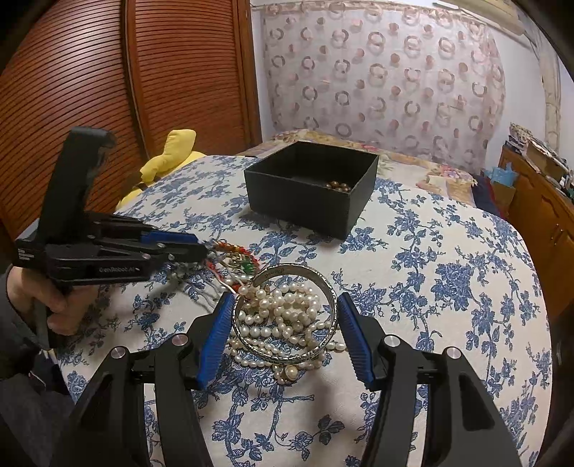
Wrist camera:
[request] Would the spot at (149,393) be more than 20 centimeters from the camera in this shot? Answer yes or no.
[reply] No.
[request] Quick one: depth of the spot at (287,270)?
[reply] 13.5 centimeters.
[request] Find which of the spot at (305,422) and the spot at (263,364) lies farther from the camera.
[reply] The spot at (263,364).
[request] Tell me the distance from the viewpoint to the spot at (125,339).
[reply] 14.8 centimeters.
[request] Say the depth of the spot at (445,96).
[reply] 119.1 centimeters.
